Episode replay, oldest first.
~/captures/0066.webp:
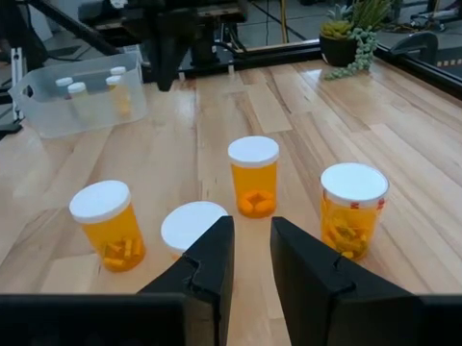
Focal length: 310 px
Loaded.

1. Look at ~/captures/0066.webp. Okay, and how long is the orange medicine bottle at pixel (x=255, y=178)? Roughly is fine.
8 centimetres.
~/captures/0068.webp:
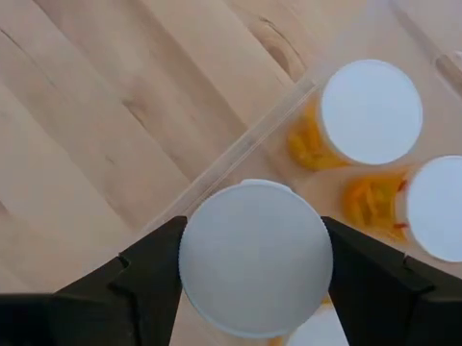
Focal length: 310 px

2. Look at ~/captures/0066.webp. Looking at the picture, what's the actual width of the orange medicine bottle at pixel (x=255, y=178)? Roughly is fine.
My estimate is 4 centimetres.
